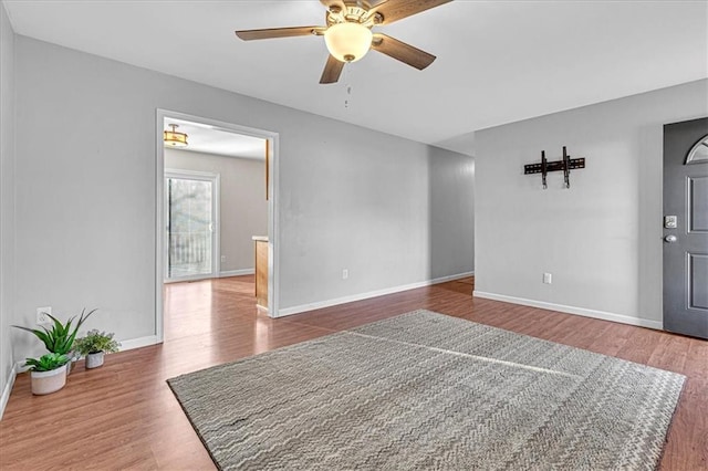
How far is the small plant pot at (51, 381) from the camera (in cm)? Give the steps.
Edge pixels: (30, 383), (67, 376)
True span ≈ 24.3 cm
Apparent span = sqrt((67 - 30)^2 + (383 - 376)^2) = 38 px
Focal length ≈ 330 px
Depth = focal length * true span / apparent span = 330 * 24.3 / 38 = 211.0 cm
